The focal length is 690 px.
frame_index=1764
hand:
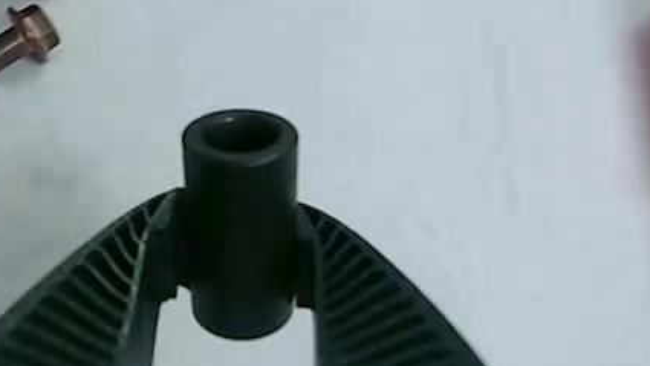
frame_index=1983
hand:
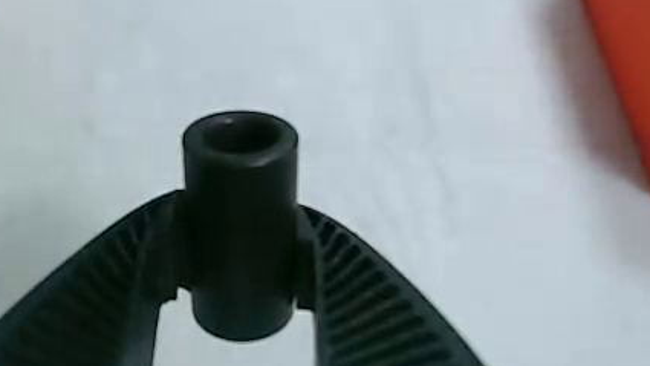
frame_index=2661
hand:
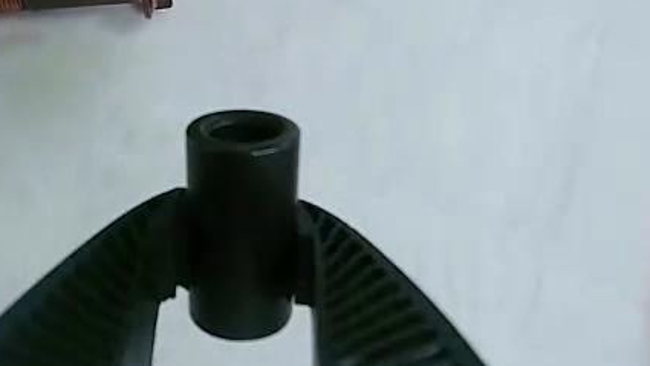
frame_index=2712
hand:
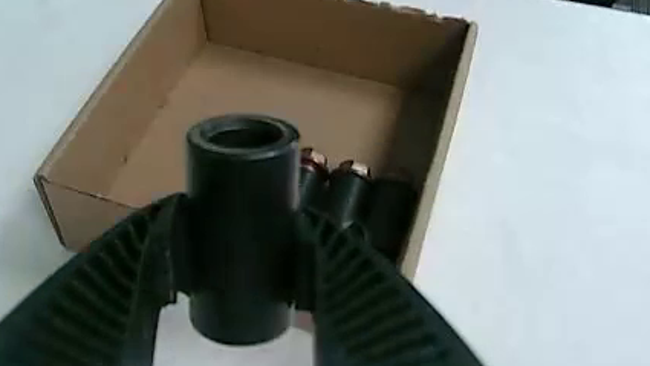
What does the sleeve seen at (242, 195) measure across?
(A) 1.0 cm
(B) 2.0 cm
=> B
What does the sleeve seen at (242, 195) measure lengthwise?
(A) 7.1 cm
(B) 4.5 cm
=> B
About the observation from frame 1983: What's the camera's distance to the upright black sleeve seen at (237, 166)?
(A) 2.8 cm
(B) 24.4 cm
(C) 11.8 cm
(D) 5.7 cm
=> C
